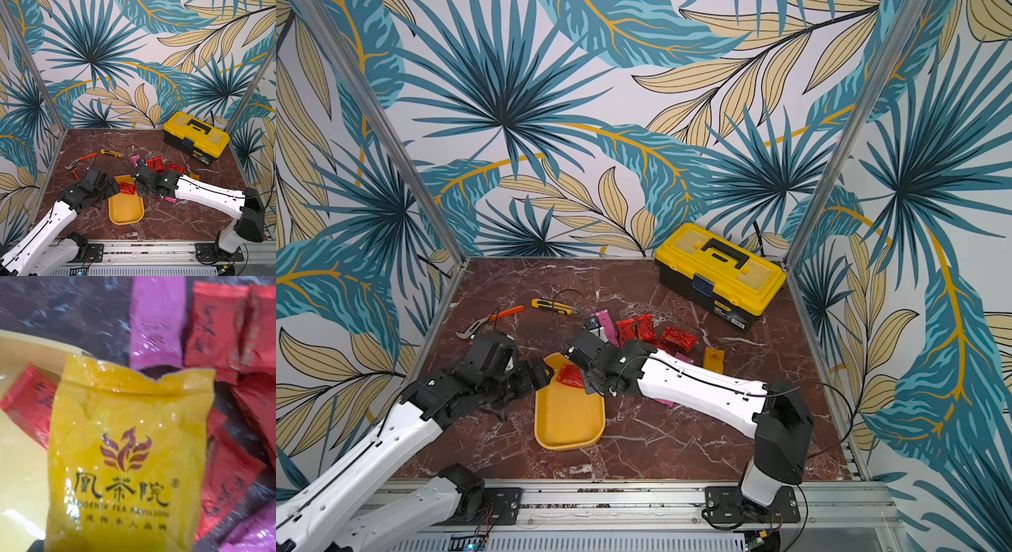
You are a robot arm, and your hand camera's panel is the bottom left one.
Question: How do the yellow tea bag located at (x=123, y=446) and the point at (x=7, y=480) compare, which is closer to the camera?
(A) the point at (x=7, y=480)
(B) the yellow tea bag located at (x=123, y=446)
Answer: B

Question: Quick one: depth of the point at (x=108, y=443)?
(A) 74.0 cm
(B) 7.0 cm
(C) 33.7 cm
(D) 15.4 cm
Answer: B

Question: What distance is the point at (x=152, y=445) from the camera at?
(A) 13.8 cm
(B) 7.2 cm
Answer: B

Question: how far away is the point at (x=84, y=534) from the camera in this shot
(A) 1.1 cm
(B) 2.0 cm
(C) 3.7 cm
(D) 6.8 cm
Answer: D

